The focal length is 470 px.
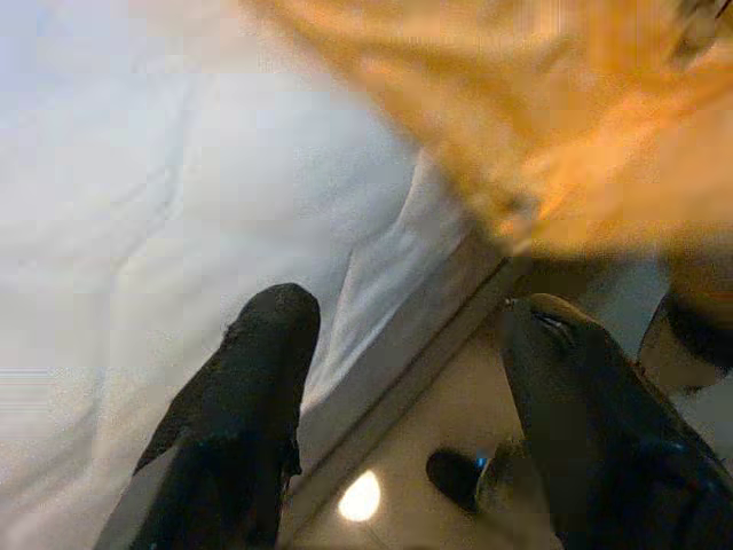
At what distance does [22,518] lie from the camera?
195 mm

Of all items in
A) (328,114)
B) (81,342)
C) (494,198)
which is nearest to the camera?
(81,342)

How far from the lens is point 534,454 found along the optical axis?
3.26 inches

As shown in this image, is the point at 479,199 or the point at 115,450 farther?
the point at 479,199

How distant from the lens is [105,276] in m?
0.206

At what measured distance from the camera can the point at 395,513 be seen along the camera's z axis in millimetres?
720

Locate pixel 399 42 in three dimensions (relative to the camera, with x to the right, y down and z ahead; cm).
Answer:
(1.5, -12.0, 23.8)

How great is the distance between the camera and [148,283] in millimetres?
210

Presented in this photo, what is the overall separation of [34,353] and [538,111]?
0.947ft

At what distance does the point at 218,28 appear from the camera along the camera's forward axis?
24.7 centimetres

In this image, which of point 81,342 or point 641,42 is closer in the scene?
point 81,342

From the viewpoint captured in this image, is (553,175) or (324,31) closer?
(324,31)

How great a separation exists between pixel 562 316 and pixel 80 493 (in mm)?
220

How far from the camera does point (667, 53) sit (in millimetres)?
293

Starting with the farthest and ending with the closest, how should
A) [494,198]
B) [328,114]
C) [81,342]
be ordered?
[494,198], [328,114], [81,342]

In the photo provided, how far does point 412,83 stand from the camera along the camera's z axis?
246 mm

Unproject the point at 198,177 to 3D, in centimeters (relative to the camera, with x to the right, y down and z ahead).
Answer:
(-8.1, -4.8, 22.1)

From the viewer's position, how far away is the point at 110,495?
0.214 metres

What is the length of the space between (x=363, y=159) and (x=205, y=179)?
0.080 meters

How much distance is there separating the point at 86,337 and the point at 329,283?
0.114 meters

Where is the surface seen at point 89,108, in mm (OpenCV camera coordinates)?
(-139, -84, 230)

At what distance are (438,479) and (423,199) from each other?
1.895ft

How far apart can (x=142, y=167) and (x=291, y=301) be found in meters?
0.165
